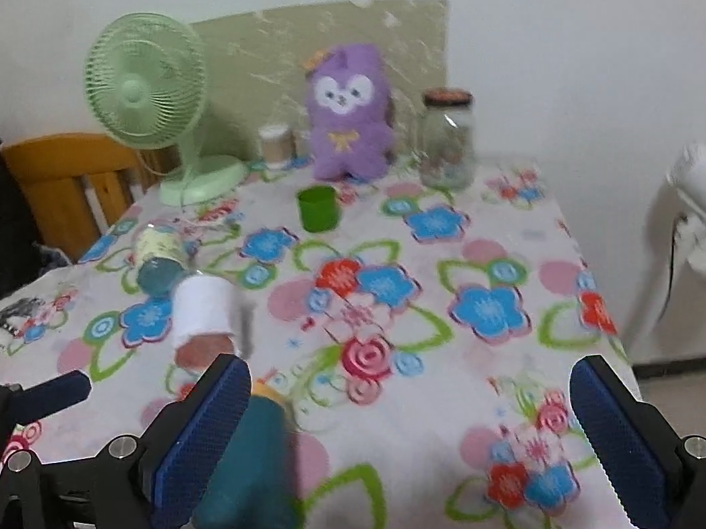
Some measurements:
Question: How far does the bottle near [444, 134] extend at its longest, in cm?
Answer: Approximately 15.0 cm.

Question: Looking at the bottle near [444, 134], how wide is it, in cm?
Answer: Approximately 8.1 cm.

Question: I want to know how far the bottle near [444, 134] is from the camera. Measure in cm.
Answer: Approximately 57.6 cm.

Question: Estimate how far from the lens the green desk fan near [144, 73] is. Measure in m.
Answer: Approximately 0.458 m.

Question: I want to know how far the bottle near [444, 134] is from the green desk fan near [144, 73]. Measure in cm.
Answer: Approximately 44.4 cm.

